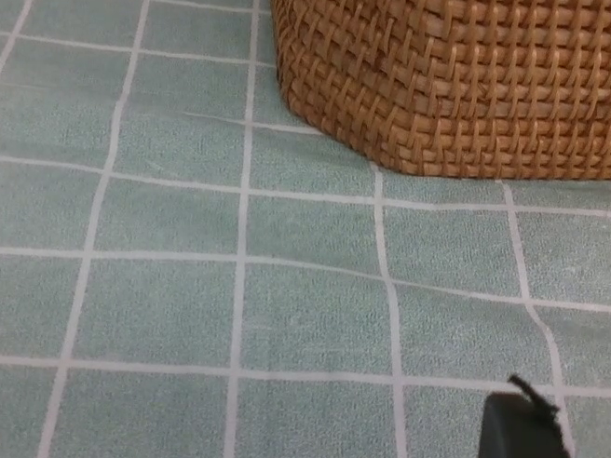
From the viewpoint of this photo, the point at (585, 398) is 0.24 m away.
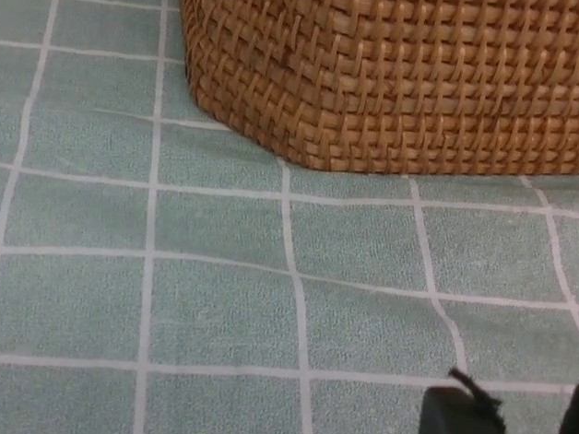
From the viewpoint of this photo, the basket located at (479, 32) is 0.28 m away.
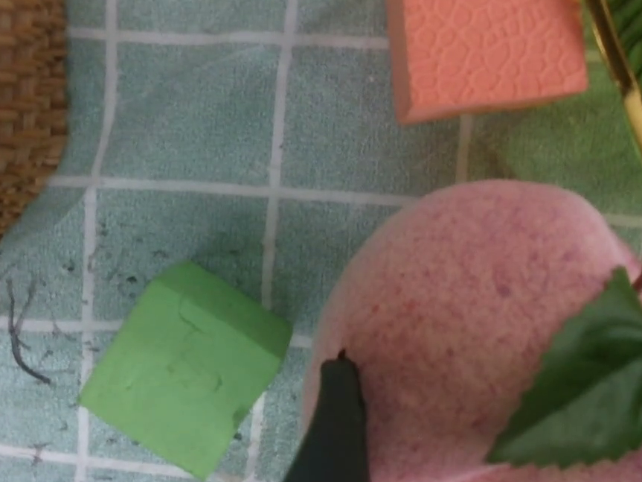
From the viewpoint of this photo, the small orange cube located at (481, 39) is 0.14 m away.
